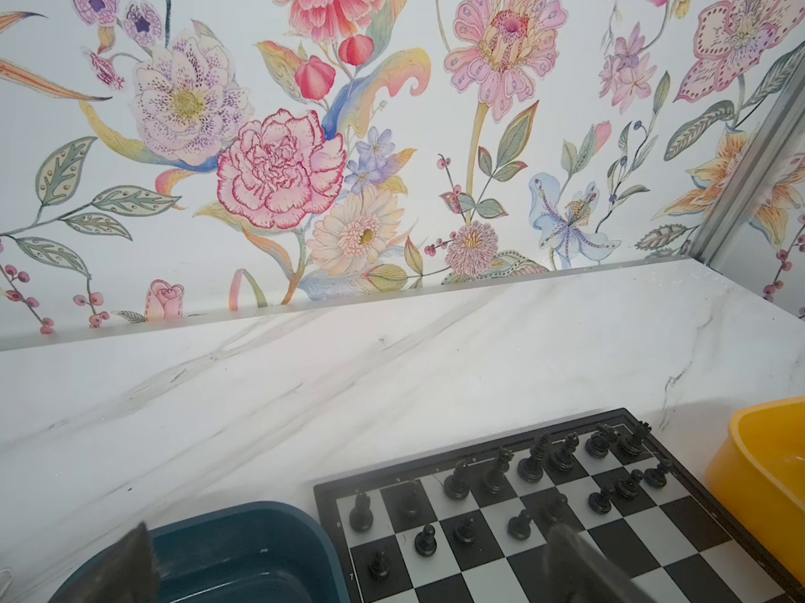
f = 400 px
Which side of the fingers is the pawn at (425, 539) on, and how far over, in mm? Around 54 mm right.
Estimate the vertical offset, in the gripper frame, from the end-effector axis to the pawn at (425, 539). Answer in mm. Move the gripper 162 mm down.
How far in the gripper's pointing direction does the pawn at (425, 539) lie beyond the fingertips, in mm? Approximately 123 mm.
